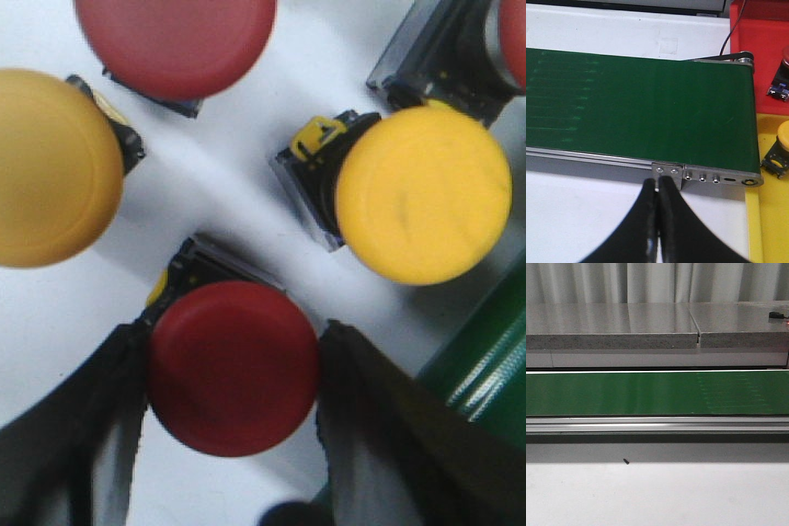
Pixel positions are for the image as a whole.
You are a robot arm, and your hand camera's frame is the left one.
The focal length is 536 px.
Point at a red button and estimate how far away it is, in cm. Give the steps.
Location: (230, 366)
Opposite edges: (229, 457), (237, 281)
Span in pixels = √((237 - 229)² + (457 - 281)²) = 176 px
Real span ≈ 3.9 cm
Distance = focal length × real span / span in pixels = 536 × 3.9 / 176 = 11.9 cm
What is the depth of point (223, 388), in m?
0.12
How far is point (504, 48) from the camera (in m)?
0.11
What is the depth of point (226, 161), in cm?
18.2
